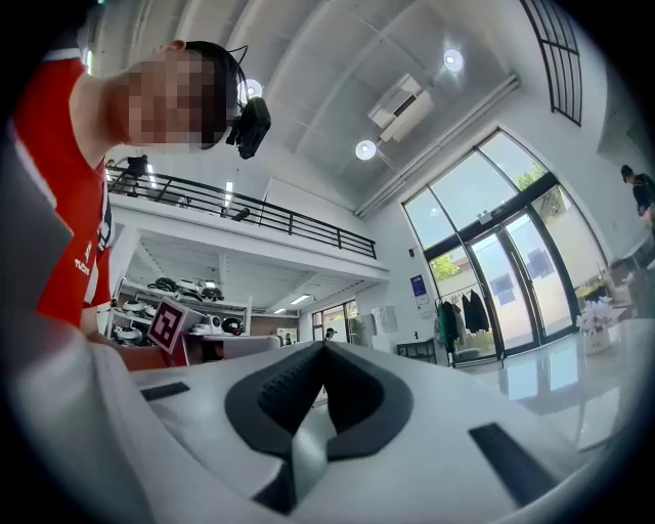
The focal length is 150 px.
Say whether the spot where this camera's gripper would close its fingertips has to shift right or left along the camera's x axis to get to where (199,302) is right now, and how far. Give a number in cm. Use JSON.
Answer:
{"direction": "left", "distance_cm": 185.0}

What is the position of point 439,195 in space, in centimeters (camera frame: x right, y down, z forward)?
(273.3, -155.8, 308.2)

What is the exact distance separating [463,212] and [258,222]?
4210 millimetres

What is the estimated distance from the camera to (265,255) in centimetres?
222.2

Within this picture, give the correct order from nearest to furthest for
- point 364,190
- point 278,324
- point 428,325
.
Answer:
1. point 428,325
2. point 364,190
3. point 278,324

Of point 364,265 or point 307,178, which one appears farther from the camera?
point 307,178

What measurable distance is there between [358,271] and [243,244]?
7.283ft

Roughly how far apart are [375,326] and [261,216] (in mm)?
3389

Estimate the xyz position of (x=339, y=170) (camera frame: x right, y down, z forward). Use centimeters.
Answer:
(37.6, -266.6, 417.9)

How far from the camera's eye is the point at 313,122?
9.782 ft

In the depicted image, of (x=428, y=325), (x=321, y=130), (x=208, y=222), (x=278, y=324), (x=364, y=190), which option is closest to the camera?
(x=208, y=222)

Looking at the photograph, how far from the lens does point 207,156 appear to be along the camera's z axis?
3.488 meters

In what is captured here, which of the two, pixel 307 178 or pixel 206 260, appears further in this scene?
pixel 307 178

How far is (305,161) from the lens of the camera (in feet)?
12.727

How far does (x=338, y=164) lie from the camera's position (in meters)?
3.997

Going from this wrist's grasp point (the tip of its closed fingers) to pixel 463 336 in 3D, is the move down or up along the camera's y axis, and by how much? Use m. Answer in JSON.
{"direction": "down", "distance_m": 1.222}

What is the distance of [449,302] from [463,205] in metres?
2.091

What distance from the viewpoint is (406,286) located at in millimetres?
3191

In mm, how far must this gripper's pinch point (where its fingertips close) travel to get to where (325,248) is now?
2764

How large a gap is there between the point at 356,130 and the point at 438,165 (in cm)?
218.3

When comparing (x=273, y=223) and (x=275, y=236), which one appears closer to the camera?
(x=275, y=236)

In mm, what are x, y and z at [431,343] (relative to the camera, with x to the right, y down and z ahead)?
(1971, 1565, 2366)

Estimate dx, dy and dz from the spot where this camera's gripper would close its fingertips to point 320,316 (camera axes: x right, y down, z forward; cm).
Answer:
(-22.7, 225.8, 596.9)

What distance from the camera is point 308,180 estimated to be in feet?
12.752

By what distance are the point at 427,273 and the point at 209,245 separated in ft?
12.741

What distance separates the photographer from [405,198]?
3.719 meters

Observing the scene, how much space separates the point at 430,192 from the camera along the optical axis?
3309 mm
